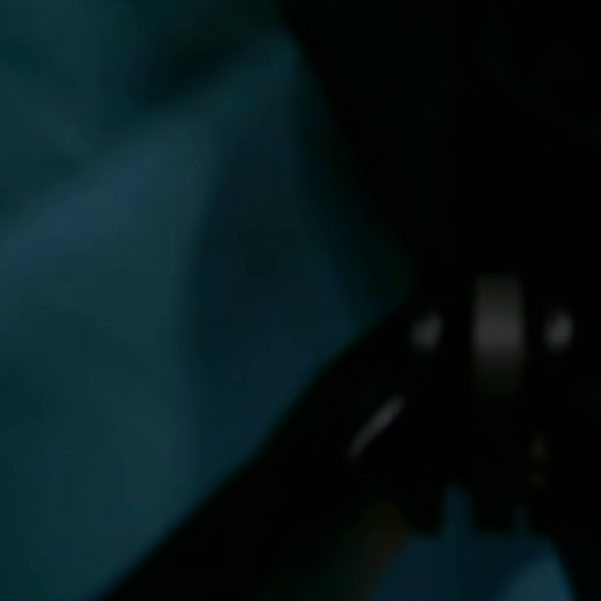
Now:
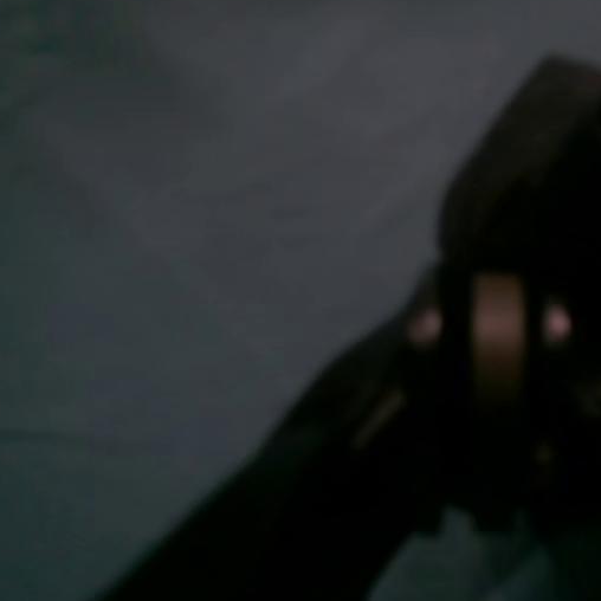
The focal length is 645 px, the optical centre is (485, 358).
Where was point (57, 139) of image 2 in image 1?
out of view
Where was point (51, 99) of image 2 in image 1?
out of view
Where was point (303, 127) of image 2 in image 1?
out of view
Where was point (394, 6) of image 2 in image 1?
out of view
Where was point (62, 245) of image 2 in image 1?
out of view
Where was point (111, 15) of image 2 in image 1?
out of view
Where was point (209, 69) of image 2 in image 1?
out of view
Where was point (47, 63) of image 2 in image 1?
out of view
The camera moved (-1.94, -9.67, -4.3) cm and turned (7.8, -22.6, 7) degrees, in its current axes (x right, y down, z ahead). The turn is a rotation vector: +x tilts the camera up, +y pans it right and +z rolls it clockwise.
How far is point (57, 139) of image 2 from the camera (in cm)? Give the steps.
In image 1: out of view, so can't triangulate
Estimated depth ≈ 20.5 cm
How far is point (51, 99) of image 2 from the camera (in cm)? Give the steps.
In image 1: out of view, so can't triangulate
Estimated depth ≈ 20.6 cm
